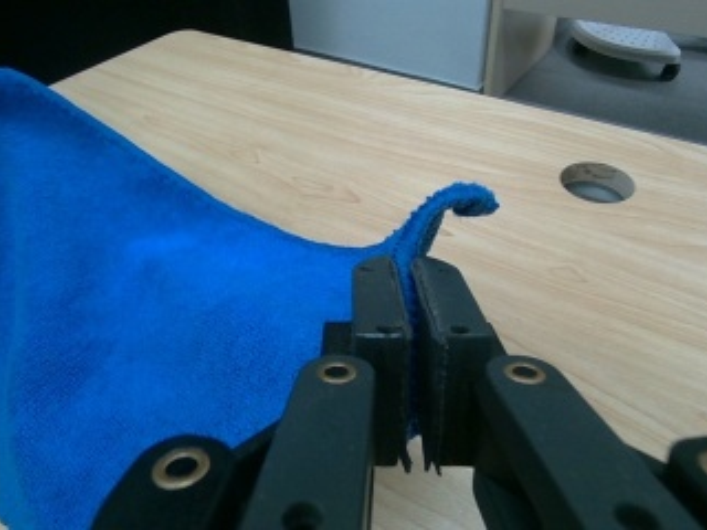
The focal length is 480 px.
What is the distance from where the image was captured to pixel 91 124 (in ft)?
0.725

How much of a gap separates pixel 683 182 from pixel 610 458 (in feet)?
1.162

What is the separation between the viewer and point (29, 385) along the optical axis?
157 mm

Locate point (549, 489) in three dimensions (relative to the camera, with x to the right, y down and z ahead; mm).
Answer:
(20, 23, 50)

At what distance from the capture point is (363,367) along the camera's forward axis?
71 mm

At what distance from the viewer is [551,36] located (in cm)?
178.3

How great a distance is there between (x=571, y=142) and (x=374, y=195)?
16.6 centimetres

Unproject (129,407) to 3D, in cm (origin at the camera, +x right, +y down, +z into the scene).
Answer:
(-6.6, 4.2, 14.2)

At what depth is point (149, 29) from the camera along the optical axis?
1271mm

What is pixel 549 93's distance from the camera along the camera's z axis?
159.8 centimetres

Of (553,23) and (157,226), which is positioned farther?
(553,23)

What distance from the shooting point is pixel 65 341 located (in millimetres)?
170

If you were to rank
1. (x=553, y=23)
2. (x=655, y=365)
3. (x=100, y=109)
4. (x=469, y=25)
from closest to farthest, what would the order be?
1. (x=655, y=365)
2. (x=100, y=109)
3. (x=469, y=25)
4. (x=553, y=23)

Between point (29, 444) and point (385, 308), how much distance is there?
11.8 centimetres

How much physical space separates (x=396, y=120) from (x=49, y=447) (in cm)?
35.6

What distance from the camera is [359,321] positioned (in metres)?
0.081

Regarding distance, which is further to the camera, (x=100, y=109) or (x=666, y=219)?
(x=100, y=109)

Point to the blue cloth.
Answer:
(135, 308)
